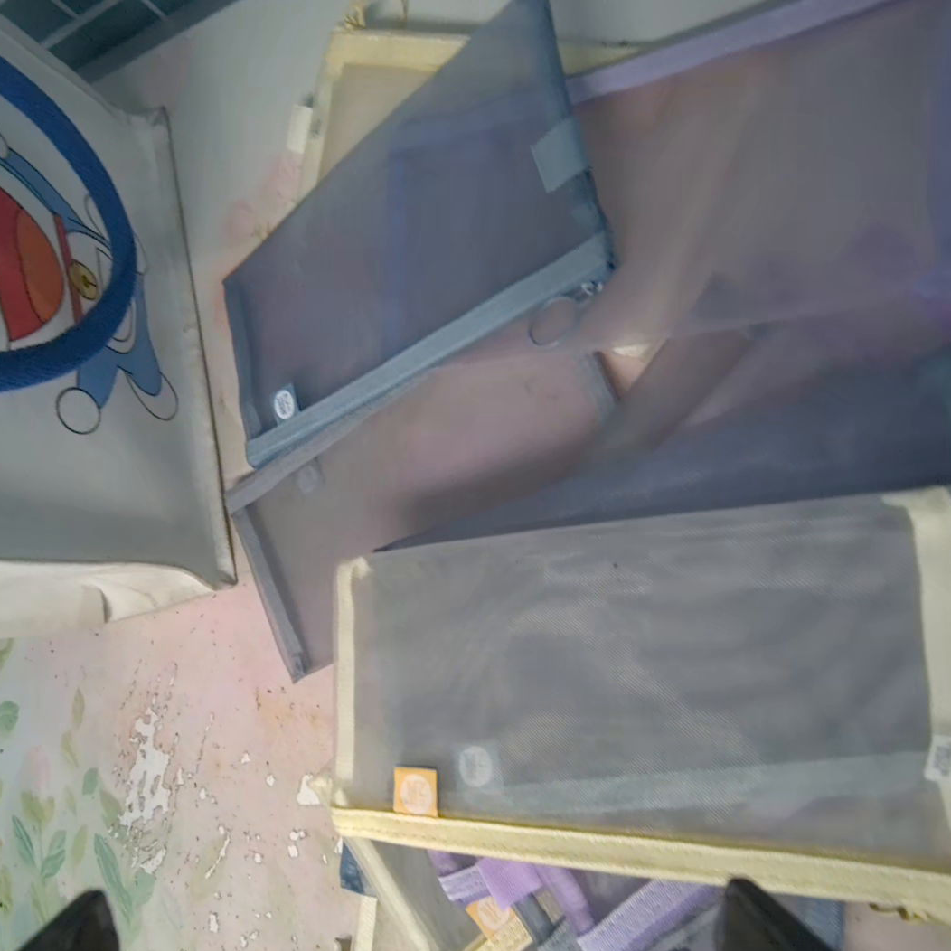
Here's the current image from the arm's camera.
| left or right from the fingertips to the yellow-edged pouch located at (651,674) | right |
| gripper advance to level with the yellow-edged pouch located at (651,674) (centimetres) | 11.1 |
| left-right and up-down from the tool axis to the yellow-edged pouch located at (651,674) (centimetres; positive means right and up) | (8.5, -4.0) |
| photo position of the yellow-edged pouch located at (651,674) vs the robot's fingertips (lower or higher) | higher |
